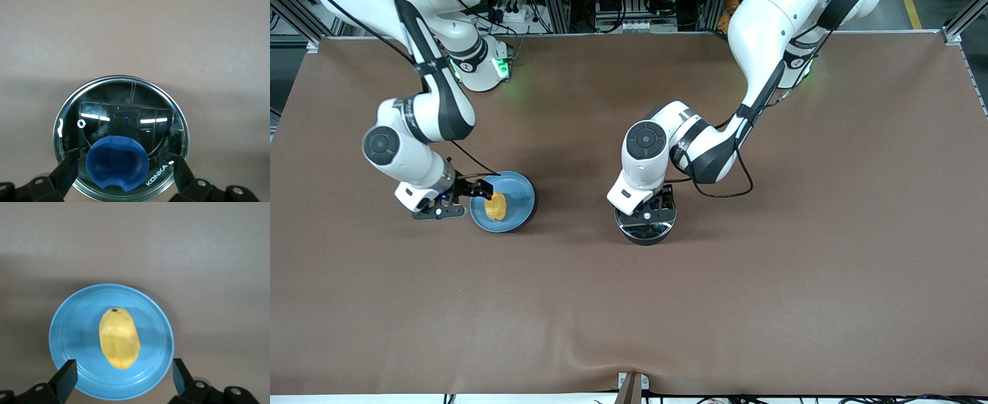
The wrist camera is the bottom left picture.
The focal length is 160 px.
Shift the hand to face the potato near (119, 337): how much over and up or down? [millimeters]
9 mm to the left and 11 mm up, then it's aligned.

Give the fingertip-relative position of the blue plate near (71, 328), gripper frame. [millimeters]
It needs 94 mm to the left, 5 mm up and 108 mm forward.

